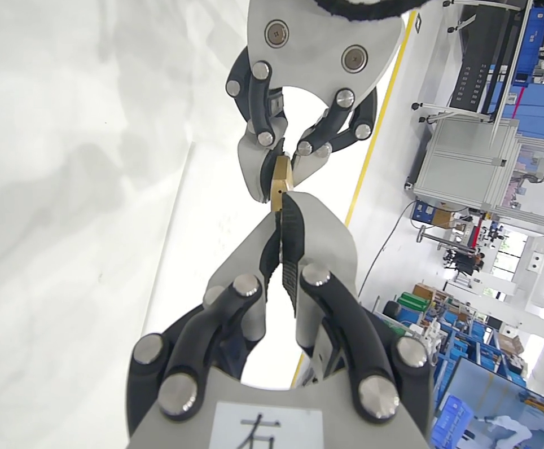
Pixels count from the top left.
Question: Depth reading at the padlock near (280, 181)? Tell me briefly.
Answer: The camera is separated from the padlock near (280, 181) by 0.14 meters.

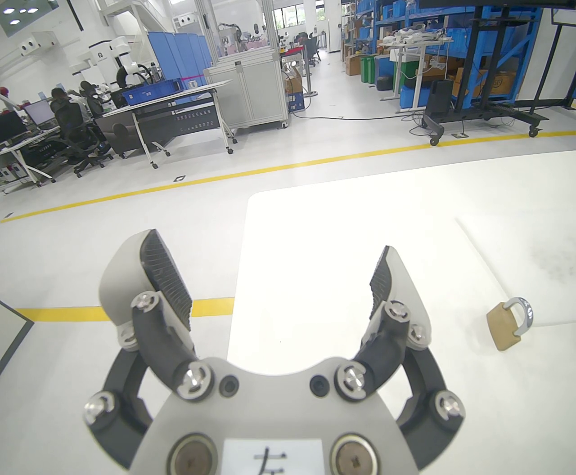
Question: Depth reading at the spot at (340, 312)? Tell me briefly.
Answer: The camera is separated from the spot at (340, 312) by 0.29 meters.

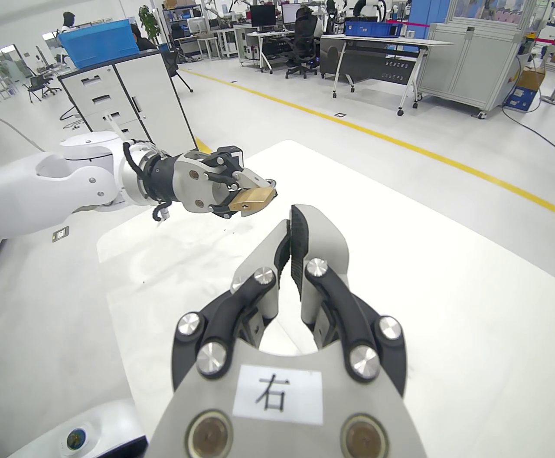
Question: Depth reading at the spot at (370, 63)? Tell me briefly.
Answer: The camera is separated from the spot at (370, 63) by 2.61 meters.

